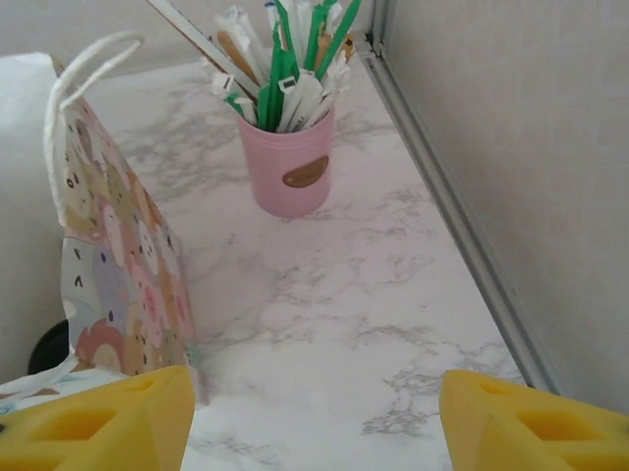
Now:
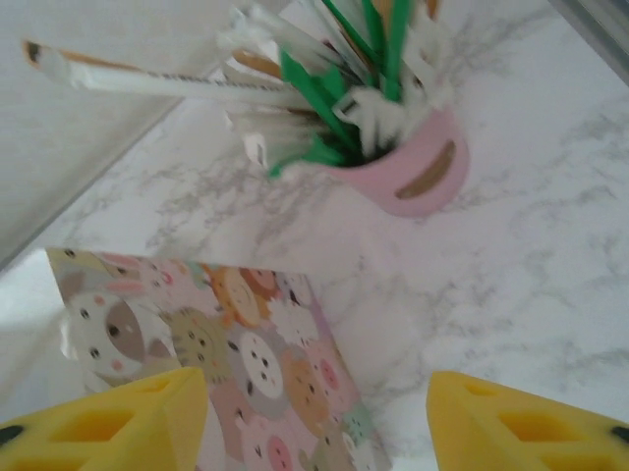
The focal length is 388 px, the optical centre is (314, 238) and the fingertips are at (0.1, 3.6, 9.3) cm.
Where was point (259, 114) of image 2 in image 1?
[228, 68]
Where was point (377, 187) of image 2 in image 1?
[274, 163]
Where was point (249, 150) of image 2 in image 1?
[216, 81]
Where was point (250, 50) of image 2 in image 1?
[230, 36]
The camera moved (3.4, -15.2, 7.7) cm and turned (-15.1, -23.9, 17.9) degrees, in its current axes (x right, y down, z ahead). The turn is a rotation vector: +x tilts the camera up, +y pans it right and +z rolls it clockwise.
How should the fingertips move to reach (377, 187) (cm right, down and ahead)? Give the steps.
Same point in image 1: (274, 163)
Lens distortion: small
With the camera's turn undone = (274, 163) rotated by (15.1, 23.9, -17.9) degrees = (400, 35)
Shift in y = 35 - 187 = -152 px
Pixels from centre = 35 - 238 = -203 px
Depth = (focal length × move down - pixels from centre × move ahead) / shift = (388 × (-15.2) - (-203) × 7.7) / (-152) = (-5897.6 - (-1563.1)) / (-152) = -4334.5 / (-152) = 28.5 cm
Right of the camera = (x - centre x) × depth / focal length = (377 - 314) × 28.5 / 388 = 4.6 cm
Down from the camera = (y - centre y) × depth / focal length = (187 - 238) × 28.5 / 388 = -3.7 cm
From the fingertips = (right, down, depth) - fingertips = (4.6, -3.7, 28.5) - (0.1, 3.6, 9.3) = (4.5, -7.3, 19.2) cm
Is that point where the fingertips would close? no
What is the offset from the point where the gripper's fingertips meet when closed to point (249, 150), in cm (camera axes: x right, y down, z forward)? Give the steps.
Same point in image 1: (216, 81)
Lens distortion: small
With the camera's turn undone = (216, 81) rotated by (15.1, 23.9, -17.9) degrees = (311, -26)
Shift in y = -26 - 150 = -176 px
Pixels from centre = -26 - 238 = -264 px
Depth = (focal length × move down - pixels from centre × move ahead) / shift = (388 × (-15.2) - (-264) × 7.7) / (-176) = (-5897.6 - (-2032.8)) / (-176) = -3864.8 / (-176) = 22.0 cm
Right of the camera = (x - centre x) × depth / focal length = (249 - 314) × 22.0 / 388 = -3.7 cm
Down from the camera = (y - centre y) × depth / focal length = (150 - 238) × 22.0 / 388 = -5.0 cm
From the fingertips = (right, down, depth) - fingertips = (-3.7, -5.0, 22.0) - (0.1, 3.6, 9.3) = (-3.8, -8.6, 12.7) cm
Is that point where the fingertips would close? no
